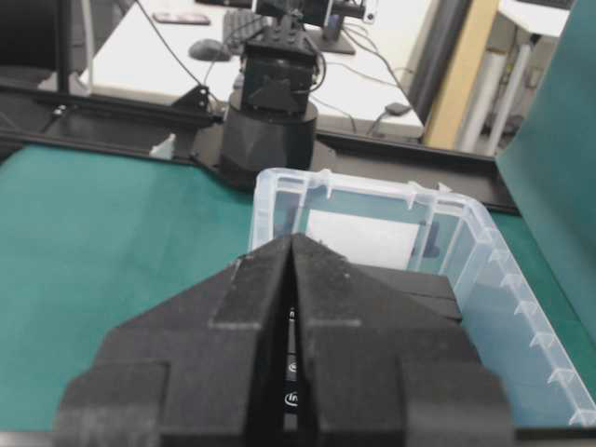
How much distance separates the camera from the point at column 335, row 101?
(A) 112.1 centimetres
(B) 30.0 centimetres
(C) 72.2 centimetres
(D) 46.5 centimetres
(A)
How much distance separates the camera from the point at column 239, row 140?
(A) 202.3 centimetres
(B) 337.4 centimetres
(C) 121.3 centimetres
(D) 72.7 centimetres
(D)
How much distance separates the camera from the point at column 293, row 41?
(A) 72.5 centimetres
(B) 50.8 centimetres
(A)
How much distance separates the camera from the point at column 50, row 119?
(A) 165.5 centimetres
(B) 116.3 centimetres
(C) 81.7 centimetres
(C)
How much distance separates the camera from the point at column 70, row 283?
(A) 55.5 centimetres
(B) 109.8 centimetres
(A)
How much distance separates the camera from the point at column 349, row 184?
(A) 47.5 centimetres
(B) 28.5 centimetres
(A)
